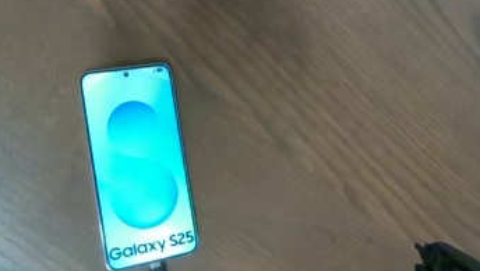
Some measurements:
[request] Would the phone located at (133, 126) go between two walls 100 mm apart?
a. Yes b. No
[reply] a. Yes
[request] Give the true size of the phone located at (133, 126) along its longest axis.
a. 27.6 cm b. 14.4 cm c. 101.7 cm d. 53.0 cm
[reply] b. 14.4 cm
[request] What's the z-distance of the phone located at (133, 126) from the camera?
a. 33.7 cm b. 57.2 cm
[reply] a. 33.7 cm
